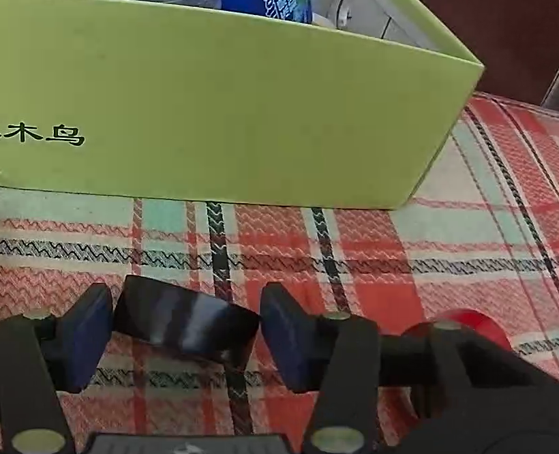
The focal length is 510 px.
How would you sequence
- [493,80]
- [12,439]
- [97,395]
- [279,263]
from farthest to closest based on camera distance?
[493,80] → [279,263] → [97,395] → [12,439]

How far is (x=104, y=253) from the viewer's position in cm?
18.4

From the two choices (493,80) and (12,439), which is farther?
(493,80)

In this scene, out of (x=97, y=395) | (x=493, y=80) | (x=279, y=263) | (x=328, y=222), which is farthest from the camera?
(x=493, y=80)

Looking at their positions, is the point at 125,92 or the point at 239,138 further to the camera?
the point at 239,138

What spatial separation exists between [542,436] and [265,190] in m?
0.172

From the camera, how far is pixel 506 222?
0.288 metres

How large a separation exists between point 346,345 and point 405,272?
141mm

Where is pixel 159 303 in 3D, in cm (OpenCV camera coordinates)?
(-3.3, 2.2, 14.1)

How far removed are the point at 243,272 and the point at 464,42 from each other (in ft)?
0.971

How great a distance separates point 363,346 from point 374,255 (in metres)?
0.137

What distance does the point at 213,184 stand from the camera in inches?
8.24

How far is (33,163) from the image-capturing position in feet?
0.586

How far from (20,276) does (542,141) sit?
1.254 ft

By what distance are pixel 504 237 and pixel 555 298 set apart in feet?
0.158

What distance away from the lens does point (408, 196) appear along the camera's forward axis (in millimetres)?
249

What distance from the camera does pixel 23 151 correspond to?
0.173 m

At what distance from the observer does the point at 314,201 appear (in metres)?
0.234

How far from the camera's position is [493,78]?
1.358 feet

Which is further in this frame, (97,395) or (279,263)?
(279,263)

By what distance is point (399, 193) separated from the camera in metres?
0.245

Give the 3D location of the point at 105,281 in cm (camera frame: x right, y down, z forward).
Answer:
(-6.3, 2.1, 17.6)

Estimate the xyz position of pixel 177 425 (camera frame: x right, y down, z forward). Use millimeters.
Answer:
(-30, 64, 151)
